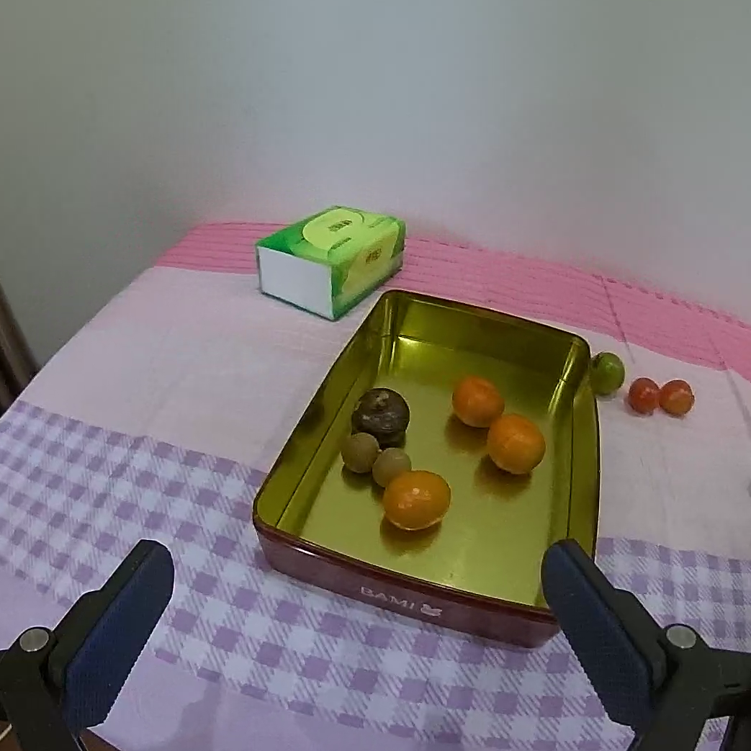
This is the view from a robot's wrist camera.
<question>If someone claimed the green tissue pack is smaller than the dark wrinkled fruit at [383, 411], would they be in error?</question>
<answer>Yes.</answer>
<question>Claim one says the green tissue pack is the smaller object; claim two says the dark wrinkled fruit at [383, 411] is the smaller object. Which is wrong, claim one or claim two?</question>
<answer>Claim one.</answer>
